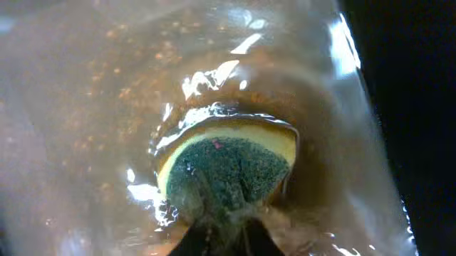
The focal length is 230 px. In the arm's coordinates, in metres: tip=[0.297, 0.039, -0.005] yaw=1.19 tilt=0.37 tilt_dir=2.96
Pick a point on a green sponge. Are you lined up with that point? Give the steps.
Green sponge: at (228, 167)
Spot straight below the gripper: (226, 207)
Offset right in the picture ~ 0.001 m
Offset up in the picture ~ 0.019 m
Picture right, in the arm's axes = (cos(yaw), sin(yaw)) = (cos(1.19), sin(1.19)) = (0.372, 0.928)
Picture up, in the arm's axes = (-sin(yaw), cos(yaw)) = (-0.928, 0.372)
Move = offset right * picture right + offset up * picture up = 0.001 * (0.372, 0.928) + 0.019 * (-0.928, 0.372) = (-0.017, 0.008) m
Goal = tip + move = (0.297, 0.039) + (-0.017, 0.008) = (0.280, 0.047) m
Distance to move = sqrt((-0.017)**2 + 0.008**2) = 0.019 m
Lined up (within 0.02 m)? 0.019 < 0.02, so yes
